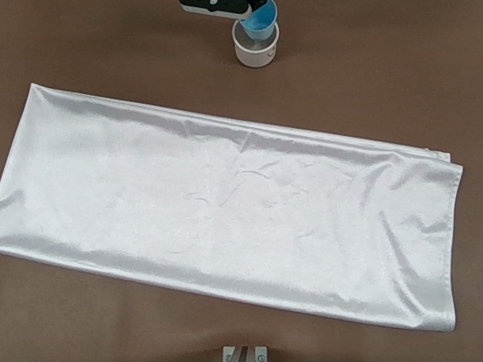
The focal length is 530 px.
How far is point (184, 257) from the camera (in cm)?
101.4
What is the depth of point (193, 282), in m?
0.986
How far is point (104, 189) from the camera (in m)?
1.064
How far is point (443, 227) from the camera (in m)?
1.014
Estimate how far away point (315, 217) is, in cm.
103.1
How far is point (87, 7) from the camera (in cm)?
120.9
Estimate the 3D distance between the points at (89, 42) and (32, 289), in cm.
52.1
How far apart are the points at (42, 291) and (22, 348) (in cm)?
10.0
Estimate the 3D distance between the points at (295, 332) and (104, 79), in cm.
63.5
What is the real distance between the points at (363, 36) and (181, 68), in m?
0.401
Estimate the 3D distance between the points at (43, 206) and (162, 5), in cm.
50.2
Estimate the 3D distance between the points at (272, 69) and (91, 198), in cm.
45.5
